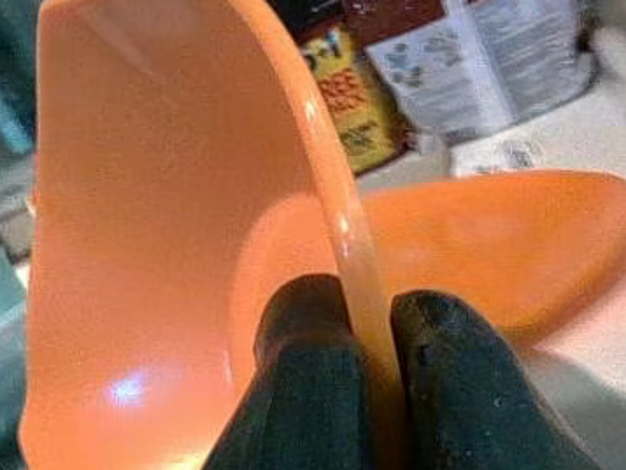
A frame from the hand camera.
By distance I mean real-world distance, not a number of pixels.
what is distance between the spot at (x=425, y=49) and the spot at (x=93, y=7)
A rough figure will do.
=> 15 inches
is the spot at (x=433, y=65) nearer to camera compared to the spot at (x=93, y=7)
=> No
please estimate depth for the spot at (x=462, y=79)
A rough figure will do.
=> 20 inches
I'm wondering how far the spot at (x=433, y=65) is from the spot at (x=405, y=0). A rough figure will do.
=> 2 inches
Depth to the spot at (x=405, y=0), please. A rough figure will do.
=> 20 inches
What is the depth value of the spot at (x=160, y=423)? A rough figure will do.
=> 9 inches
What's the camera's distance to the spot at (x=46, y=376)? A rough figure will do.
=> 9 inches
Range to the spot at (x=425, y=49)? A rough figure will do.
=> 20 inches
